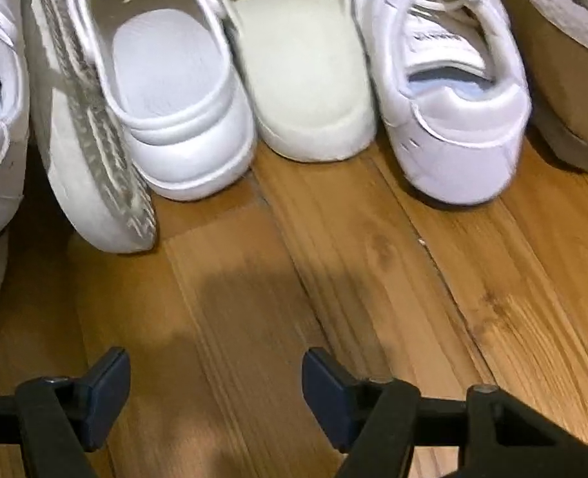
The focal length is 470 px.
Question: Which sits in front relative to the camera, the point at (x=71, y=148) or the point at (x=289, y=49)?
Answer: It looks like the point at (x=71, y=148) is nearer.

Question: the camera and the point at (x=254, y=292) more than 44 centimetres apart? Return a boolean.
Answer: false

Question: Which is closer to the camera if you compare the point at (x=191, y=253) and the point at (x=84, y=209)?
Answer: Closer: the point at (x=84, y=209)

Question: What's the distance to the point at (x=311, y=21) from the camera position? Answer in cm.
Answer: I'd estimate 32.6 centimetres.

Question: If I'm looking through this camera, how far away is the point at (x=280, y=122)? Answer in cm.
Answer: Somewhere near 29.3 centimetres.

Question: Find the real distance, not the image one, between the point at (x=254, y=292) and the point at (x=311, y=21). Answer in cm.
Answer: Looks like 19.7 centimetres.

